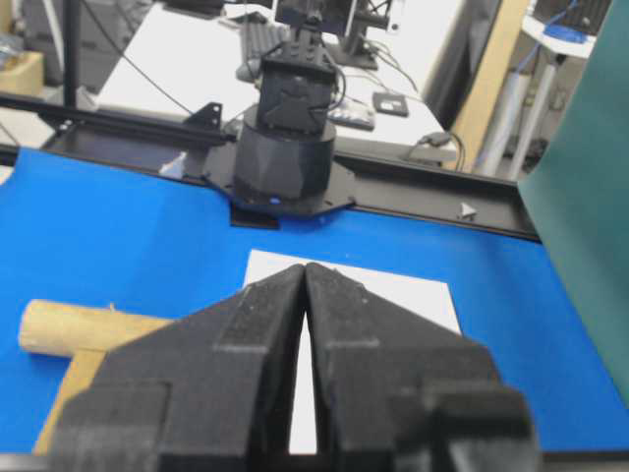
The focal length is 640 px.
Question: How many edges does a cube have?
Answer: 12 edges

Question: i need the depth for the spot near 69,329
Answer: Approximately 0.480 m.

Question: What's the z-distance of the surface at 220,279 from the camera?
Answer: Approximately 0.618 m.

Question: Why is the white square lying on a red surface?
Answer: The surface under the white square is blue, not red.

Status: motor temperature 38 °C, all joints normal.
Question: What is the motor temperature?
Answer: 38 °C

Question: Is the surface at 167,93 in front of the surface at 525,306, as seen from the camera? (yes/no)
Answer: No.

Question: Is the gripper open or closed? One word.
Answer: Closed

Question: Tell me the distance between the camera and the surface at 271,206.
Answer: Approximately 0.694 m.

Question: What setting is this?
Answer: A robot workstation or lab

